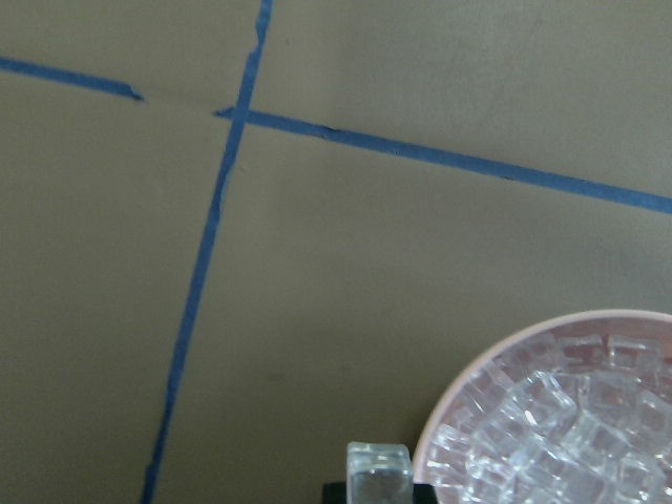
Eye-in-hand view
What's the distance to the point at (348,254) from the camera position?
~338 mm

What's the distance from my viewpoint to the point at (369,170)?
~339 mm

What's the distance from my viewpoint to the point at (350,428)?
~332 mm

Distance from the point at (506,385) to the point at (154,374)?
~238 mm

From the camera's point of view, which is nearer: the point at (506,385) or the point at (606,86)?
the point at (506,385)

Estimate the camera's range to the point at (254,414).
~339 mm

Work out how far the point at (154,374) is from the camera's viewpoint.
~348 mm

